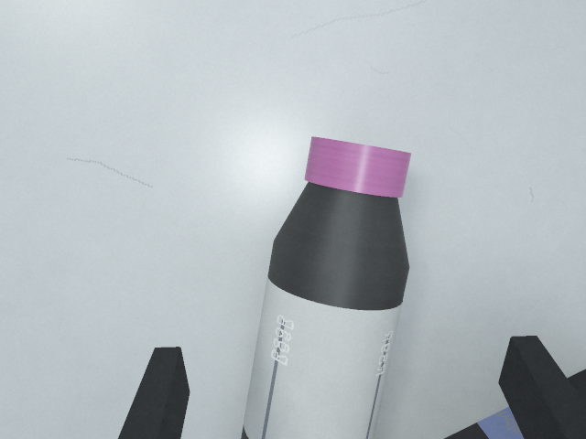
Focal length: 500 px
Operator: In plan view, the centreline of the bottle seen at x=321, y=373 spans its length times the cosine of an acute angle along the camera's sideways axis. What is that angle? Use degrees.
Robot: about 80 deg
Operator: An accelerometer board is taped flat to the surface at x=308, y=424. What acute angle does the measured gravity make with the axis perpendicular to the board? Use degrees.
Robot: about 13 deg
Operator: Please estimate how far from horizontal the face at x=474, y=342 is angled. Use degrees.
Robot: about 0 deg
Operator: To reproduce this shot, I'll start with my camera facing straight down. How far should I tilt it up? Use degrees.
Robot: about 11 deg
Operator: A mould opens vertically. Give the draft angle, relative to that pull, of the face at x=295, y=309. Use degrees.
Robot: about 52 deg
